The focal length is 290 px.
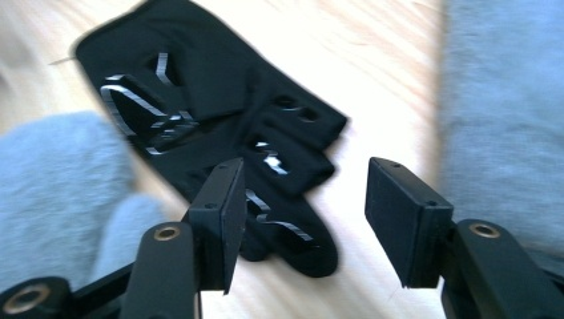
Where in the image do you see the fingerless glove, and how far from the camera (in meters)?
(220, 125), 0.169 meters

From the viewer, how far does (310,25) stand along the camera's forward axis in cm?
21.7

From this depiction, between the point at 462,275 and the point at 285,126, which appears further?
the point at 285,126

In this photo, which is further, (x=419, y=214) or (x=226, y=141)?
(x=226, y=141)

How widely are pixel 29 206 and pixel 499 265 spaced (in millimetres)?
172

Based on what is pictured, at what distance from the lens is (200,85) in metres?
0.18

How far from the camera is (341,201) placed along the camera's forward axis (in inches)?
6.13

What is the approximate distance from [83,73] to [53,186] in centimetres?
10.2

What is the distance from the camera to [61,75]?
203 mm

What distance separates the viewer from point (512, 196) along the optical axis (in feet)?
0.48

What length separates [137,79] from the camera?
0.605 feet

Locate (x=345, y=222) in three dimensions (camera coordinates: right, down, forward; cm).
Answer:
(3.3, 3.3, 15.1)

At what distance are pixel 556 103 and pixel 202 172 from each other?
0.21 meters

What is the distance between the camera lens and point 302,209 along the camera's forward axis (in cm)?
14.4

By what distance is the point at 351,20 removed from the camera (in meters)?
0.22

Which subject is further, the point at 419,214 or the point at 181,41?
the point at 181,41

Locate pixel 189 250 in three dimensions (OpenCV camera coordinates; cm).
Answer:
(-1.9, 1.9, 6.0)

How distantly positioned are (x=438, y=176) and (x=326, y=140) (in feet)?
0.22
